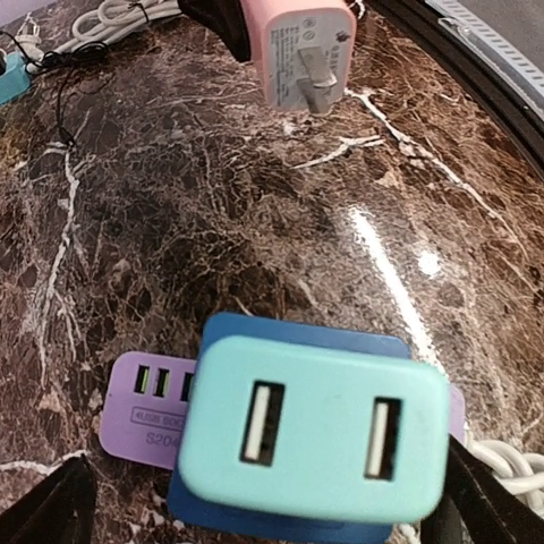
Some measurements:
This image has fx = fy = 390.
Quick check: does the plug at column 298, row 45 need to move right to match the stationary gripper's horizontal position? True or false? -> False.
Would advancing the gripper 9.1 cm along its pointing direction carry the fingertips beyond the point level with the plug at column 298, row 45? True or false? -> True.
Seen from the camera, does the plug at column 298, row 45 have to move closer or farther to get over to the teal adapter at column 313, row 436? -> closer
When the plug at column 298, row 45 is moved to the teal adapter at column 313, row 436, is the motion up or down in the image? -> down
